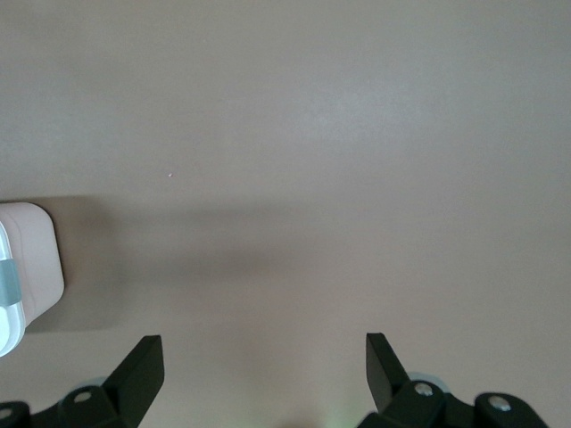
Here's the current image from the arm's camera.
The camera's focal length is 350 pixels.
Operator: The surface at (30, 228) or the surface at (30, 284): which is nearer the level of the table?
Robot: surface at (30, 228)
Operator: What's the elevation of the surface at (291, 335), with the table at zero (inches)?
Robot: 0.0
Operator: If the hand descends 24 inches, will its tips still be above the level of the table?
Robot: no
